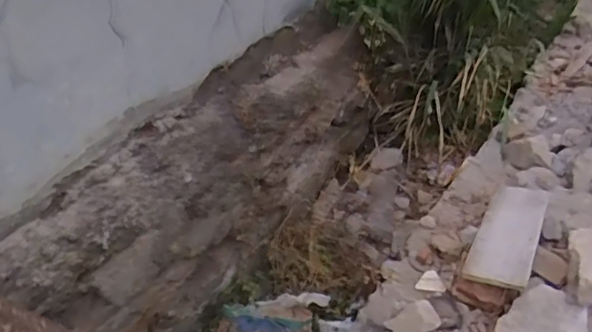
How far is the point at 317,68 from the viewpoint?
2.34m

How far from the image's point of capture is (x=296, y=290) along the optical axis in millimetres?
2250

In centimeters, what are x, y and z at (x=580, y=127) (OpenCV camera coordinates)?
(116.1, -15.6, 231.7)

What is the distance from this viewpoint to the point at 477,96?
110.13 inches

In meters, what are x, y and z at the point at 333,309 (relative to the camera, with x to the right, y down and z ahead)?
(0.141, 0.539, 2.131)

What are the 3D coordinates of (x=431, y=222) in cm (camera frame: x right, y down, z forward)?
(46.9, 19.5, 197.3)

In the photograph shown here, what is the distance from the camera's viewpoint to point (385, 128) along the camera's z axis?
111.69 inches

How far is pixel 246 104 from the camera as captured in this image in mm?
2041

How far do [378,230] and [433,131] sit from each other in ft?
1.99

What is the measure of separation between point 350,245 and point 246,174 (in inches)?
24.69

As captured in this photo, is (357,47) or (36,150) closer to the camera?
(36,150)

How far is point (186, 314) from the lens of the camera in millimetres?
2033

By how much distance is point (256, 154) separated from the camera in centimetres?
210.7

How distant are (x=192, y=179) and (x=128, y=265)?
1.099 ft

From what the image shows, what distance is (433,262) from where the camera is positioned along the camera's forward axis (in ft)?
6.03

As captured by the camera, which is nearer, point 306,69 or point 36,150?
point 36,150

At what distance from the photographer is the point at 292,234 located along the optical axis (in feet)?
7.70

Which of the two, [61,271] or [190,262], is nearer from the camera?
[61,271]

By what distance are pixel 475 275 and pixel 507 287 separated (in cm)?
9.0

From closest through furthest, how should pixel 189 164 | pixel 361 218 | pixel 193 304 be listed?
pixel 189 164 → pixel 193 304 → pixel 361 218

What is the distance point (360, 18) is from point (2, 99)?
143.7cm

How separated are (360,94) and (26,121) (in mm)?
1597

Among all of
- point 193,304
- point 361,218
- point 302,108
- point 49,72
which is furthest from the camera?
point 361,218
